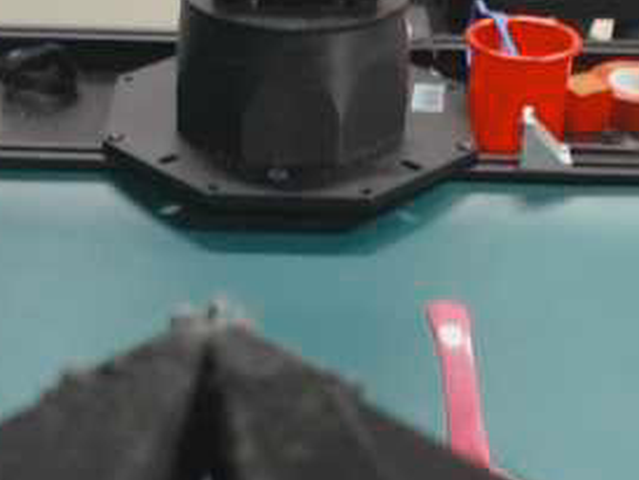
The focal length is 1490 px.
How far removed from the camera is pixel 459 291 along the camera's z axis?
707 mm

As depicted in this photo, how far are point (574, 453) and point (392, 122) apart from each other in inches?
9.40

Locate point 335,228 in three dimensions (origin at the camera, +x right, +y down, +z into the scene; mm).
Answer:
(8, -6, 754)

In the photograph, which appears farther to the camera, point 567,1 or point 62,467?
point 567,1

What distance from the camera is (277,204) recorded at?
2.428 ft

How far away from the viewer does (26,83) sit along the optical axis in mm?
874

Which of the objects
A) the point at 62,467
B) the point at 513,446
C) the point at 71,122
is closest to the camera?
the point at 62,467

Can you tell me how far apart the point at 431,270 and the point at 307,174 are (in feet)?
0.274

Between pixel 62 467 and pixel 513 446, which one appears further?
pixel 513 446

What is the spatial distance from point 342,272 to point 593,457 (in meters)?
0.168

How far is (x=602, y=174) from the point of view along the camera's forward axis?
81.1cm

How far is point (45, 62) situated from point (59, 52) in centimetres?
1.3

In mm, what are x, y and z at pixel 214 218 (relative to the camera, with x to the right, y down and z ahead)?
(-53, -11, 752)

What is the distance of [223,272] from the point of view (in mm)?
708

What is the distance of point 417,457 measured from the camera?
8.4 cm

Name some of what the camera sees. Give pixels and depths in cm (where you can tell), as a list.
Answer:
- red cup (520, 80): 83.1 cm
- spoon handle (459, 375)

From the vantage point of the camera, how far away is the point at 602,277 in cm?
72.7

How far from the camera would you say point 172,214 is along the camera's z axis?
0.755 meters
